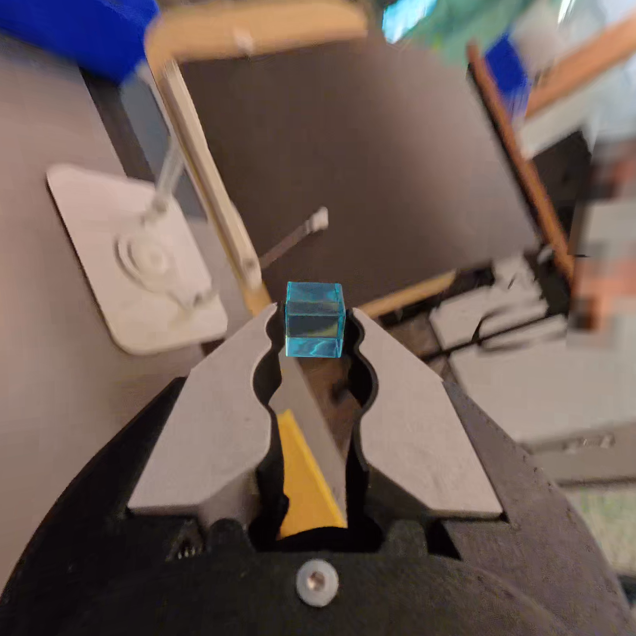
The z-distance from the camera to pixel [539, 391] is 3960 mm.
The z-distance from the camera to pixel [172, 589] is 45 mm.
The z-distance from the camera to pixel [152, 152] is 530 mm.
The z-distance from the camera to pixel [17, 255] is 321 mm.
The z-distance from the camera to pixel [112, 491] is 63 mm.
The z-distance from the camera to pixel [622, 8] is 2913 mm.
